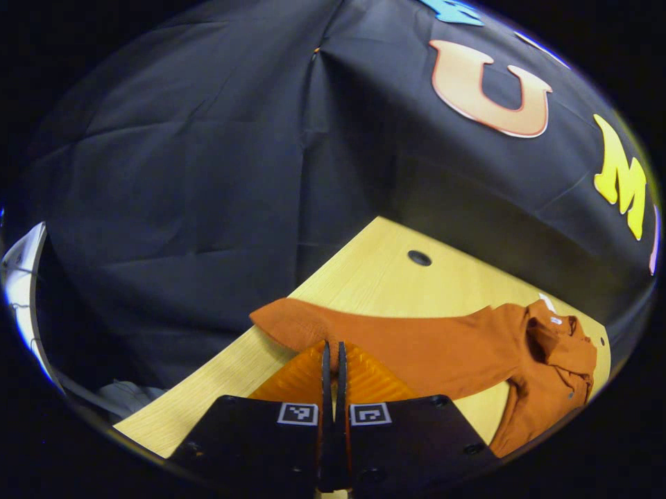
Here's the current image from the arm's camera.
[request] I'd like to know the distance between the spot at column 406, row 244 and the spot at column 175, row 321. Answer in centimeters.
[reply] 66.8 centimeters
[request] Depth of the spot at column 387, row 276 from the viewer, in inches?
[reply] 13.5 inches
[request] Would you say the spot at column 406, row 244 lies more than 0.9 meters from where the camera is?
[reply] no
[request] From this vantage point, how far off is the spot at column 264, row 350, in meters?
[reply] 0.179 meters
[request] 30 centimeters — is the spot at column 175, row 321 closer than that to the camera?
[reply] no
